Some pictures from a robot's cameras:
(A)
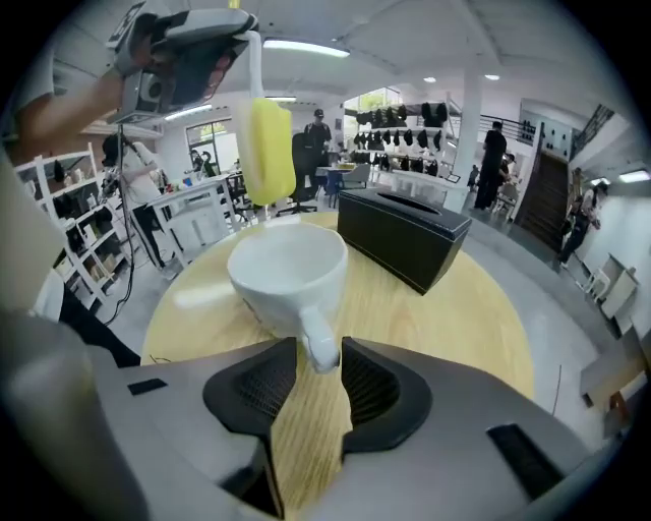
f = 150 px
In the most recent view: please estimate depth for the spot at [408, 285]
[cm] 21.8 cm
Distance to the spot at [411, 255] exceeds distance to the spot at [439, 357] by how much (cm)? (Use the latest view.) 6.6 cm
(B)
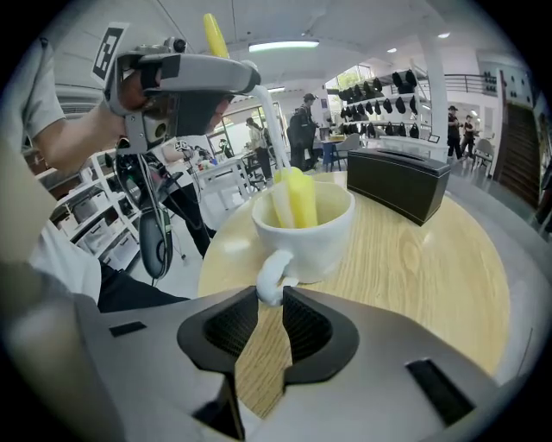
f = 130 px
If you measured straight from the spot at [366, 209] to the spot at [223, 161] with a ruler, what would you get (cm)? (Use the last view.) 161.7 cm
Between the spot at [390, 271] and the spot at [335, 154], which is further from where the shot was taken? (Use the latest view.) the spot at [335, 154]
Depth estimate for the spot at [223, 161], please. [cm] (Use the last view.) 144.8 cm
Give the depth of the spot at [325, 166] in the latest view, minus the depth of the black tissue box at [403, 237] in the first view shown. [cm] 234.6 cm
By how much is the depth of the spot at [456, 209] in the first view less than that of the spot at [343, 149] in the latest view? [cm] 38.9 cm
